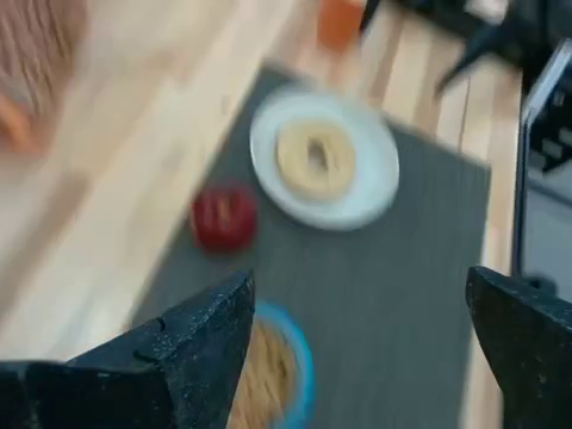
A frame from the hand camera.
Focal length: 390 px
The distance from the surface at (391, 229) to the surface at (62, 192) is 356 millimeters.
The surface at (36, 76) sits 388 millimeters from the camera.
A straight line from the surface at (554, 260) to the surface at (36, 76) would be 1954 millimeters long.
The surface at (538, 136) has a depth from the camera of 738 millimeters.
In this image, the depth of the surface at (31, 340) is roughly 349 millimeters.
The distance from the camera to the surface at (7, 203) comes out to 387 millimeters.
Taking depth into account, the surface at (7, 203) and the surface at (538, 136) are 863 millimeters apart.
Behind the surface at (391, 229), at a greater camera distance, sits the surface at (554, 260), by 1171 millimeters.
